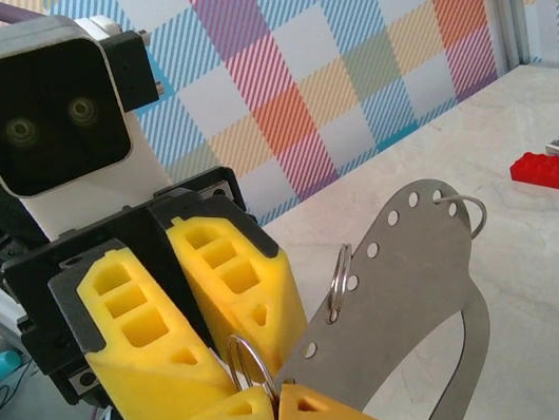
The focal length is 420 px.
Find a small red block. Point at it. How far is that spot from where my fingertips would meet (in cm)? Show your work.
Where the fingertips would meet: at (275, 411), depth ~ 9.3 cm
Small red block: at (543, 169), depth ~ 46.4 cm
Forward = object depth - fingertip depth = 46.4 - 9.3 = 37.1 cm
Right of the fingertips ~ 30.9 cm
Down from the fingertips ~ -13.1 cm
Straight-line distance = sqrt(forward**2 + right**2 + down**2) = sqrt(37.1**2 + 30.9**2 + (-13.1)**2) = 50.0 cm
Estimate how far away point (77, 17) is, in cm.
55.6
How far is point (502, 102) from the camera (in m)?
0.643
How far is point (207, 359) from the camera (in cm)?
9.9
